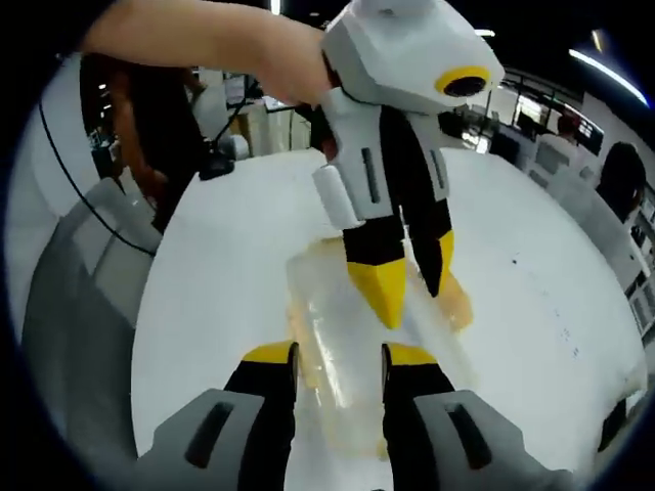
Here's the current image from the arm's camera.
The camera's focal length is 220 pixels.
[request] How far is the spot at pixel <362, 271> from me, looking through this camera (centimetres)? Leave out the unit.
[reply] 11.0
[request] The spot at pixel <438, 142> vs the spot at pixel <290, 182>: is the first one farther from the camera?
[reply] No.
[request] In terms of distance to the camera, which is greater: the spot at pixel <362, 306> or the spot at pixel <299, 201>?
[reply] spot at pixel <299, 201>
[request] Which has more distance from the camera: the spot at pixel <426, 315> or the spot at pixel <498, 252>?
[reply] spot at pixel <498, 252>
[request] Find the real distance, not the image one, between the spot at pixel <426, 315> and the spot at pixel <362, 271>. Report lengths in centimetres. Leave out the unit.
[reply] 15.5
[request] Please determine how far apart the spot at pixel <290, 182> and the spot at pixel <362, 306> are. Report lengths in centimetres. Leave out the unit.
[reply] 30.1
